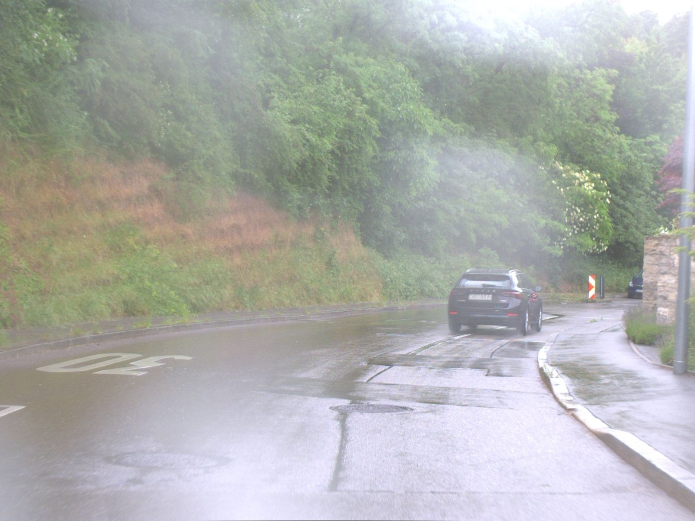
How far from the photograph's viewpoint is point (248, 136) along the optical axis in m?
42.5

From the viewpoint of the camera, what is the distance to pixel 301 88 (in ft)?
158

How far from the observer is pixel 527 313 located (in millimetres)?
32131

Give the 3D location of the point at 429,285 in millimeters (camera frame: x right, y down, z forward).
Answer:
(2988, 905, 53991)

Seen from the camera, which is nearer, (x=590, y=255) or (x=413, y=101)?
(x=413, y=101)

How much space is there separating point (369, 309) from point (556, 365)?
2237cm

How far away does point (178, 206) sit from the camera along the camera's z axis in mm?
37118

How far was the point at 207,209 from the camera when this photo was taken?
1459 inches

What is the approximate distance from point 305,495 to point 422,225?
49605 mm

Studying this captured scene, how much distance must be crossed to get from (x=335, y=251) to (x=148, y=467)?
1466 inches

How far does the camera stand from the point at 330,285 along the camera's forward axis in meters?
45.0

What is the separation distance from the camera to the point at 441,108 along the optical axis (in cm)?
6439

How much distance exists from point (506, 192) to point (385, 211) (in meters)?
11.6

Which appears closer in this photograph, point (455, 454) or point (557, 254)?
point (455, 454)

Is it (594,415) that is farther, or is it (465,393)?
(465,393)

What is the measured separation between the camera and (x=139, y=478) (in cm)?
954

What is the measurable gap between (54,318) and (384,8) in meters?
31.4

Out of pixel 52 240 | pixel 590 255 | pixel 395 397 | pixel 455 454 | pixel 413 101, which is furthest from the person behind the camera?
pixel 590 255

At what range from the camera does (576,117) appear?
72.9 m

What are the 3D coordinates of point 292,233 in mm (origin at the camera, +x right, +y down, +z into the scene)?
(-1617, -783, 43802)

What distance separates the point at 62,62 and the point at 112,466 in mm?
25477

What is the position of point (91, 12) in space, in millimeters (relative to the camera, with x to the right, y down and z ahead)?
(-6138, -5907, 35540)

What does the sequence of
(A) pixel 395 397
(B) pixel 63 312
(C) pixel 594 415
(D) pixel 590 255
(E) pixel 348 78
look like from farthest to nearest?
(D) pixel 590 255 → (E) pixel 348 78 → (B) pixel 63 312 → (A) pixel 395 397 → (C) pixel 594 415
